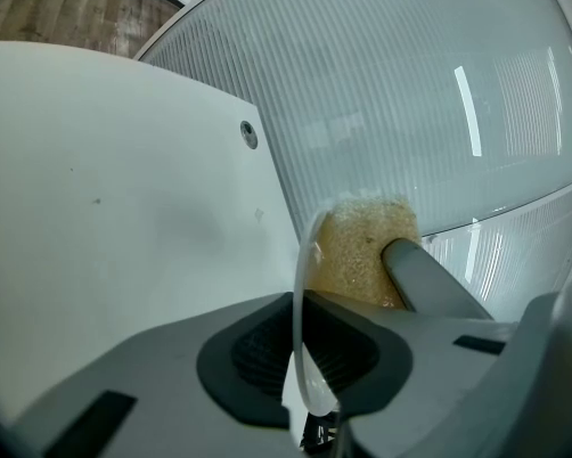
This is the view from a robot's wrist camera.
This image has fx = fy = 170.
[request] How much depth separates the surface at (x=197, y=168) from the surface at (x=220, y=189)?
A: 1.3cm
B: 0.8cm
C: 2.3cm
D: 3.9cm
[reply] D
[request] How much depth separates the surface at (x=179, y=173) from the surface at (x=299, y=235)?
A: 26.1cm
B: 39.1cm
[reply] B
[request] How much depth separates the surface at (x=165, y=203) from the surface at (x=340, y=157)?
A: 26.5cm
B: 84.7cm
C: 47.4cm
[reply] A
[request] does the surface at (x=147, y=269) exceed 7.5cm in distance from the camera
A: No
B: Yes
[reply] B
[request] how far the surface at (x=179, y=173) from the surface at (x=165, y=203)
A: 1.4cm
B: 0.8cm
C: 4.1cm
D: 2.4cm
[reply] C
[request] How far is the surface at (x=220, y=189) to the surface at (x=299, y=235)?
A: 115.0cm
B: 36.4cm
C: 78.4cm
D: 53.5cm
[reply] B
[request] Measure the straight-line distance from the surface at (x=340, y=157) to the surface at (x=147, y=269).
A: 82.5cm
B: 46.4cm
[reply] B
